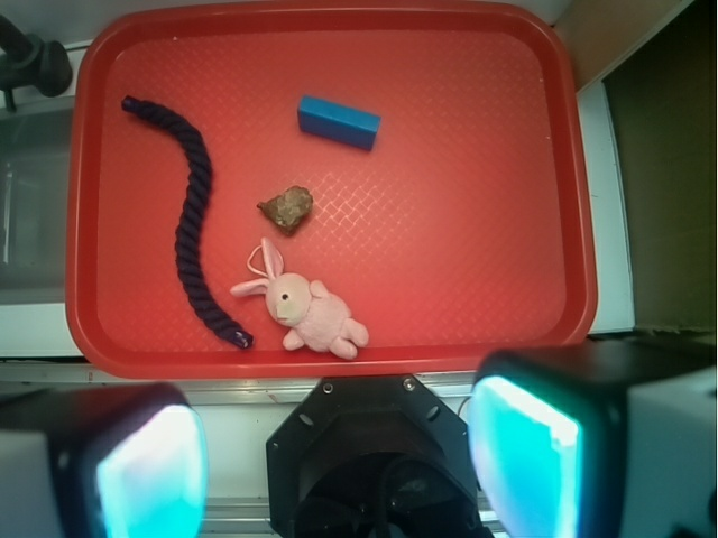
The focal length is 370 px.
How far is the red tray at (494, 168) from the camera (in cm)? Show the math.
Physical span ≈ 40.9 cm
Opposite edges: (70, 195), (586, 179)
Span in the image = √((586 - 70)² + (195 - 179)²) = 516 px
Depth = focal length × physical span / span in the image = 370 × 40.9 / 516 = 29.3 cm
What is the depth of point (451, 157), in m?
0.30
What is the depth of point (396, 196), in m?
0.29
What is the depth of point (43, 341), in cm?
28.5
